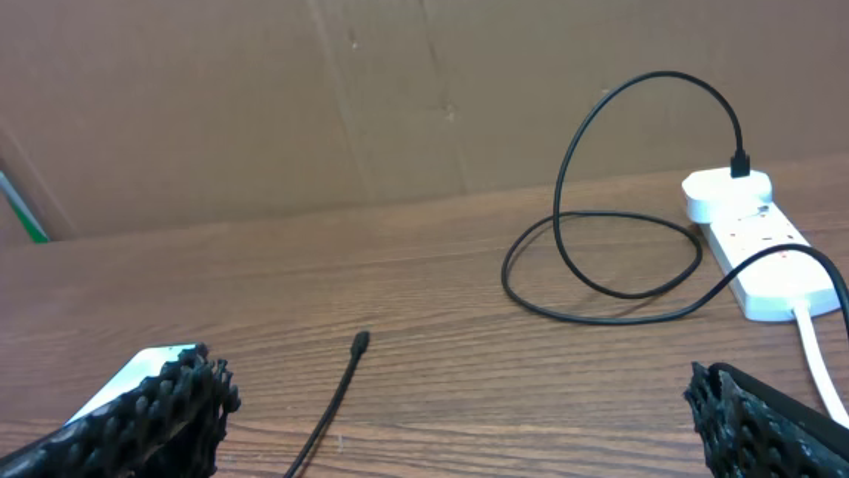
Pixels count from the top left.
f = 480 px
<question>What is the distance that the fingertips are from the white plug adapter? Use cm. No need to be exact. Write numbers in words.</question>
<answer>Thirty-eight centimetres.</answer>
